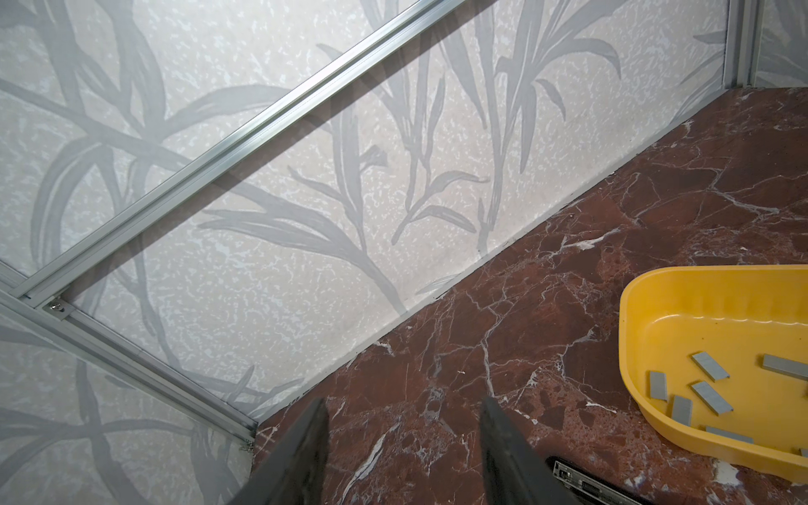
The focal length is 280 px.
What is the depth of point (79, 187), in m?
0.373
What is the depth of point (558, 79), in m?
0.499
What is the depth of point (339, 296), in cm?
54.5
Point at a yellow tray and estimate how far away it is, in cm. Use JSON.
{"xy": [733, 312], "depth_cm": 29.7}
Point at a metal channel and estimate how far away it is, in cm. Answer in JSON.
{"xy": [77, 333], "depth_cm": 41.5}
